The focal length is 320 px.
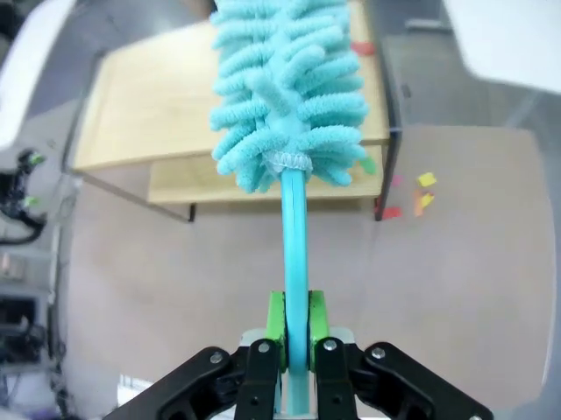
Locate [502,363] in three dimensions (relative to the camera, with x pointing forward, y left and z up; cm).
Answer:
(43.0, -42.2, -26.4)

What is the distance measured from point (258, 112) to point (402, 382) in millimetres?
113

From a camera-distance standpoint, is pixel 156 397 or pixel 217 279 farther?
pixel 217 279

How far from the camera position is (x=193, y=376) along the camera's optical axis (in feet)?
0.292

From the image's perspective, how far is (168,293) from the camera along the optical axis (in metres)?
0.709

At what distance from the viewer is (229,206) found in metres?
0.695

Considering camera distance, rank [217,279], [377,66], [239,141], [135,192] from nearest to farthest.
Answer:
1. [239,141]
2. [377,66]
3. [217,279]
4. [135,192]

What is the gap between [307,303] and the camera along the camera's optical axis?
0.129 m

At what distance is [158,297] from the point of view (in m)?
0.718

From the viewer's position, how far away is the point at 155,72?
38.7cm

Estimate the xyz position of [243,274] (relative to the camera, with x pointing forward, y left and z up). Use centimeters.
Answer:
(65.0, 5.8, -11.4)

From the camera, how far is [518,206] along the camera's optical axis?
1.554ft

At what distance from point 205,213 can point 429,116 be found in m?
1.177

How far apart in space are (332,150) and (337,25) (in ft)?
0.182

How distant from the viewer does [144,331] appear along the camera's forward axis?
2.345ft

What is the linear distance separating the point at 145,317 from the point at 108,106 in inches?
20.42

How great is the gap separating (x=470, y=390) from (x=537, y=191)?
397 mm

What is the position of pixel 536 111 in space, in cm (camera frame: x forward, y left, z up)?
(112.8, -131.8, 53.5)

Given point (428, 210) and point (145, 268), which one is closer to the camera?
point (428, 210)

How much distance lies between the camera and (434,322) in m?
0.500

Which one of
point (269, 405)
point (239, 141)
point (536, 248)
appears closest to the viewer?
point (269, 405)

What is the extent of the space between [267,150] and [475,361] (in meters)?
0.570
